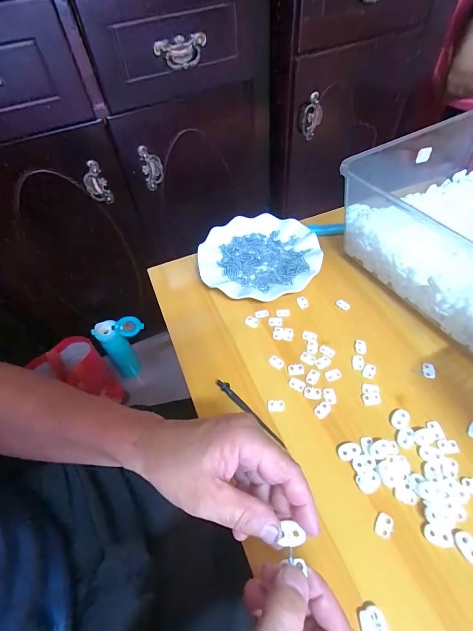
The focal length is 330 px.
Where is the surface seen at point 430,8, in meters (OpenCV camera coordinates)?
(0.368, -0.582, 0.617)

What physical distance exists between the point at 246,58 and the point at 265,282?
45.1cm

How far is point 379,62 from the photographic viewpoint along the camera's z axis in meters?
0.668

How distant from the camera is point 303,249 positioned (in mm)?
507

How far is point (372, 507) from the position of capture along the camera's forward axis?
11.83 inches

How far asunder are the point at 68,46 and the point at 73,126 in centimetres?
11.0

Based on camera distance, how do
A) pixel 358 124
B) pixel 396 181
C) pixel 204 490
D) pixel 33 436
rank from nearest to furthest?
pixel 204 490
pixel 33 436
pixel 396 181
pixel 358 124

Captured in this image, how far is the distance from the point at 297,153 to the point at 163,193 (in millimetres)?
321

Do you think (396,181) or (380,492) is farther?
(396,181)

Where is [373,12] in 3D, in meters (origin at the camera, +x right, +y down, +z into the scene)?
(0.249, -0.552, 0.594)

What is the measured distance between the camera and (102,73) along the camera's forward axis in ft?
1.780

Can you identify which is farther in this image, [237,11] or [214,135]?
[214,135]

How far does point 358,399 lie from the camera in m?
0.366

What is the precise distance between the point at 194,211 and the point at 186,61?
0.949ft

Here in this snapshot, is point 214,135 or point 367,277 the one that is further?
point 214,135

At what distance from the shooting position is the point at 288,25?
56.6 centimetres

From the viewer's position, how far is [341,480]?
31.7 centimetres

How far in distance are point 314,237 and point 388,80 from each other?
18.92 inches

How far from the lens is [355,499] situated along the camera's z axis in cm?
30.6

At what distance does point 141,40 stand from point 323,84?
1.184 feet

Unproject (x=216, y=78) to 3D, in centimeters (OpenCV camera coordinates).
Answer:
(-3.8, -43.7, 60.2)

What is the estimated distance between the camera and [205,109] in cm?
63.3

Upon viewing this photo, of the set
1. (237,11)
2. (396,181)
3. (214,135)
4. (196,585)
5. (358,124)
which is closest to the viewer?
(196,585)
